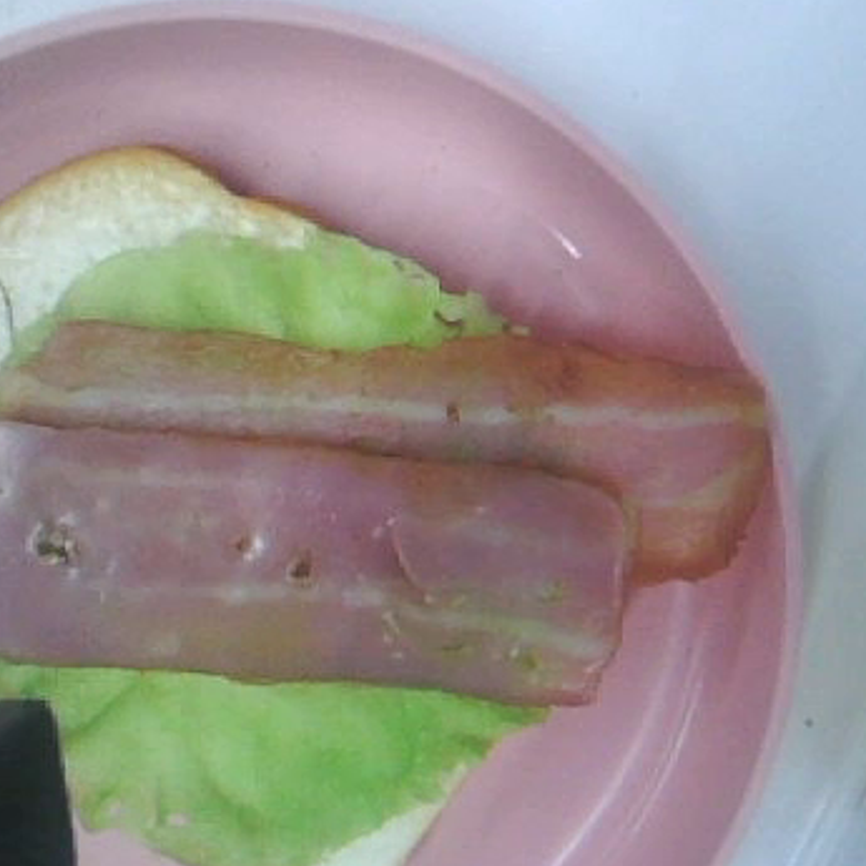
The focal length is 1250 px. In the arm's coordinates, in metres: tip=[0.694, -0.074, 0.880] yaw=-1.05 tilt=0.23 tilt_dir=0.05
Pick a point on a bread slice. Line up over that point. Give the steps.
Bread slice: at (116, 199)
Going straight down, the gripper lands at: (443, 522)
Offset right in the image ≈ -0.057 m
Offset up in the image ≈ 0.057 m
Image right, in the arm's axes = (cos(yaw), sin(yaw)) = (cos(-1.05), sin(-1.05)) = (0.498, -0.867)
Image up, in the arm's axes = (-sin(yaw), cos(yaw)) = (0.867, 0.498)
Move = offset right × image right + offset up × image up = -0.057 × (0.498, -0.867) + 0.057 × (0.867, 0.498) = (0.021, 0.078) m
Goal = tip + move = (0.694, -0.074) + (0.021, 0.078) = (0.715, 0.004) m
Distance to move = √(0.021² + 0.078²) = 0.081 m
Already lined up (within 0.02 m)? 0.081 ≥ 0.02, so no
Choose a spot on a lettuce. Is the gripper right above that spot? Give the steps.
Lettuce: at (239, 776)
Going straight down, the gripper lands at: (443, 522)
Offset right in the image ≈ -0.037 m
Offset up in the image ≈ -0.047 m
Image right, in the arm's axes = (cos(yaw), sin(yaw)) = (cos(-1.05), sin(-1.05)) = (0.498, -0.867)
Image up, in the arm's axes = (-sin(yaw), cos(yaw)) = (0.867, 0.498)
Move = offset right × image right + offset up × image up = -0.037 × (0.498, -0.867) + (-0.047) × (0.867, 0.498) = (-0.059, 0.009) m
Goal = tip + move = (0.694, -0.074) + (-0.059, 0.009) = (0.635, -0.065) m
Distance to move = √((-0.059)² + 0.009²) = 0.060 m
Lined up (within 0.02 m)? 0.060 ≥ 0.02, so no
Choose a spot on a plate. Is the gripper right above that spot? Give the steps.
Plate: at (581, 844)
Going straight down, the gripper lands at: (443, 522)
Offset right in the image ≈ 0.029 m
Offset up in the image ≈ -0.071 m
Image right, in the arm's axes = (cos(yaw), sin(yaw)) = (cos(-1.05), sin(-1.05)) = (0.498, -0.867)
Image up, in the arm's axes = (-sin(yaw), cos(yaw)) = (0.867, 0.498)
Move = offset right × image right + offset up × image up = 0.029 × (0.498, -0.867) + (-0.071) × (0.867, 0.498) = (-0.047, -0.061) m
Goal = tip + move = (0.694, -0.074) + (-0.047, -0.061) = (0.647, -0.135) m
Distance to move = √((-0.047)² + (-0.061)²) = 0.077 m
Lined up (within 0.02 m)? 0.077 ≥ 0.02, so no
